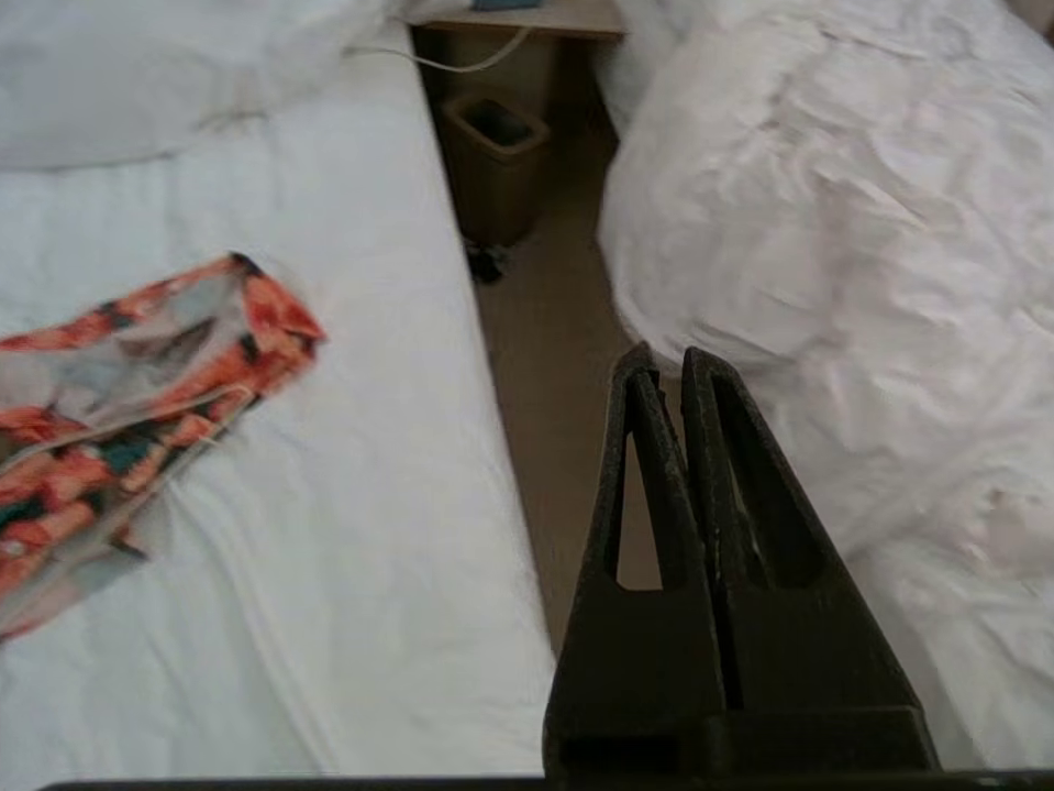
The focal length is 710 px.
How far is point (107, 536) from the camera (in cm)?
62.0
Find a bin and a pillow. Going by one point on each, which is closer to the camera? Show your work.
Bin: at (496, 134), depth ≈ 159.2 cm
Pillow: at (66, 83), depth ≈ 83.0 cm
Depths: 83.0 < 159.2
Answer: pillow
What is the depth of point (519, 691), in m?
0.645
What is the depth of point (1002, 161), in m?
1.059
